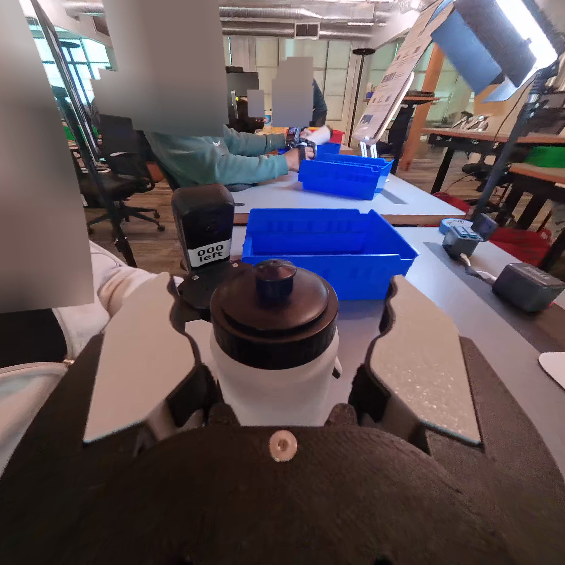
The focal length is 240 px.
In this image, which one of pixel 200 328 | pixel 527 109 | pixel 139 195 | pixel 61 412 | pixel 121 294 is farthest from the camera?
pixel 139 195

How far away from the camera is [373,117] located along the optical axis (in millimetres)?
975

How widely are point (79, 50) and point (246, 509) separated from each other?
7579 millimetres

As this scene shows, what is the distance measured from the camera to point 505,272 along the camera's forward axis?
0.440 m

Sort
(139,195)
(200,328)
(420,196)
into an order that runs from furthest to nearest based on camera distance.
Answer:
(139,195) → (420,196) → (200,328)

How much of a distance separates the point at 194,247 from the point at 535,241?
93.50 inches

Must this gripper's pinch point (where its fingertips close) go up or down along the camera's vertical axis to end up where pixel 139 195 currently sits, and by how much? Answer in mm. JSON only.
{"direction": "up", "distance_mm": 1169}

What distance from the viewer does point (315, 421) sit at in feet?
0.487

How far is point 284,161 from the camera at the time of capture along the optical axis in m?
0.933

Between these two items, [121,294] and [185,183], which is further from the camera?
[185,183]

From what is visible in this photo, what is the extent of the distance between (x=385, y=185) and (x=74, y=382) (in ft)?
3.642

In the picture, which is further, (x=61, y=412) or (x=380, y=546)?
(x=61, y=412)

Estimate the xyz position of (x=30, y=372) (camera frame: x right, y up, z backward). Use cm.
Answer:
(-20.4, -7.3, -19.2)

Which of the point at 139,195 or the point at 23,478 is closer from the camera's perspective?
the point at 23,478

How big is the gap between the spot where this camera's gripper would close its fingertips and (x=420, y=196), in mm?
931

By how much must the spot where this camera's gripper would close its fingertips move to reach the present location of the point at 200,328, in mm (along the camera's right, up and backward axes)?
(-63, -44, -42)

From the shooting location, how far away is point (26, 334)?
0.211 metres

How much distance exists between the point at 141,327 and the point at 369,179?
32.64 inches

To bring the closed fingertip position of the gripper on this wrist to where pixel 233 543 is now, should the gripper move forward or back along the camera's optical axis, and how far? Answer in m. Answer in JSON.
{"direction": "back", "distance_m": 0.106}

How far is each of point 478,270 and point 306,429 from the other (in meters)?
0.646

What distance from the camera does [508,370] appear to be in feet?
1.061

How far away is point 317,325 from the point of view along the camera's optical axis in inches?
4.21

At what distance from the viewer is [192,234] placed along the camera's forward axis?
0.610ft

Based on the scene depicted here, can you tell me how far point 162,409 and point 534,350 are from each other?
50.3 cm

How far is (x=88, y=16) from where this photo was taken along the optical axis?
4.425 m

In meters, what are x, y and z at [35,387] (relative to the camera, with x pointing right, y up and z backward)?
(-0.205, -0.087, -0.197)

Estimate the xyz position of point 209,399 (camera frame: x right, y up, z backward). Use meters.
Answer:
(-0.046, -0.075, -0.151)
